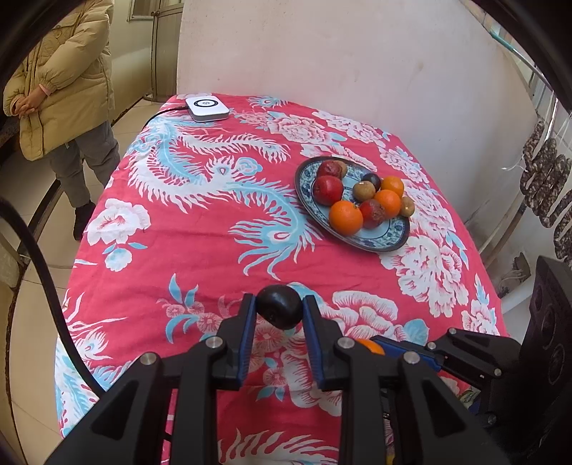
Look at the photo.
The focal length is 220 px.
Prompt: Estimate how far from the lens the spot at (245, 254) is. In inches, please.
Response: 6.9 in

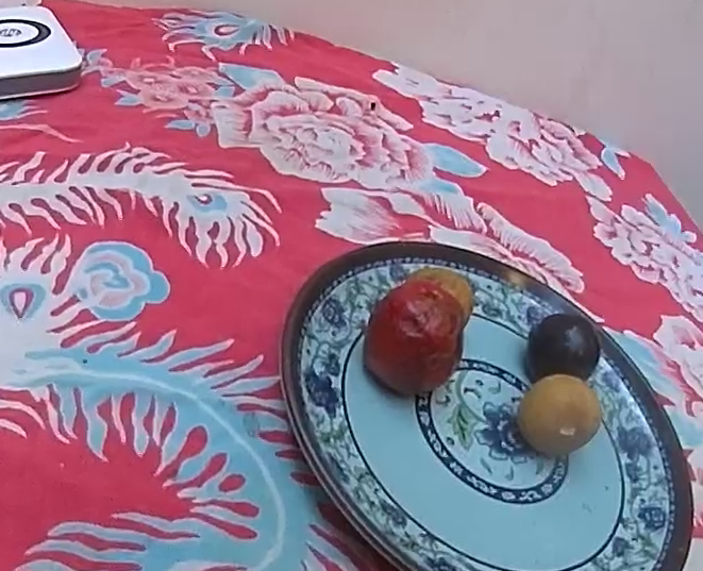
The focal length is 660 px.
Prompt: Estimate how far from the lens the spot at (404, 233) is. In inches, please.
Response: 10.9 in

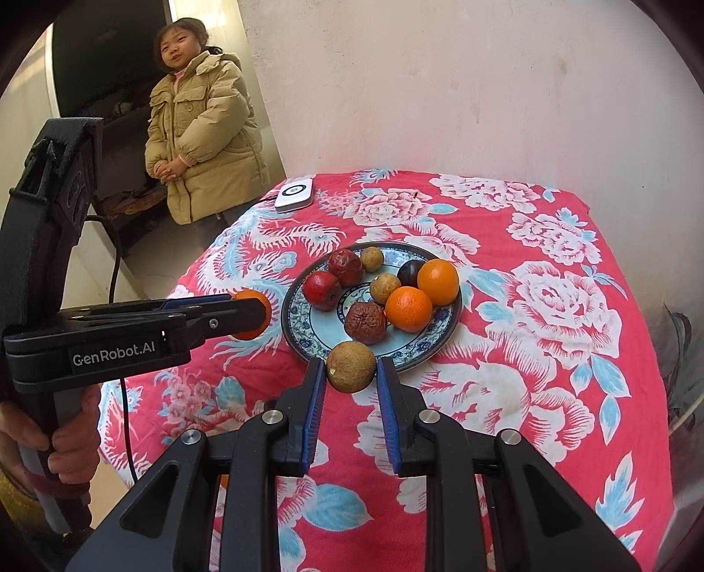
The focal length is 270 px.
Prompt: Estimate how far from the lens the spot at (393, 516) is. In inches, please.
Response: 4.5 in

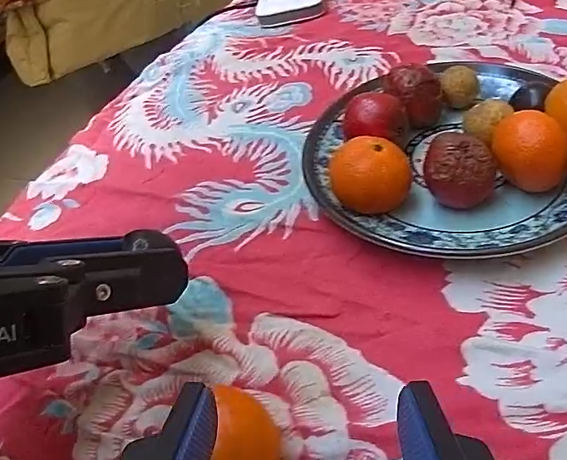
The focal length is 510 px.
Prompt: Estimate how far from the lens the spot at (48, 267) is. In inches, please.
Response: 5.0 in

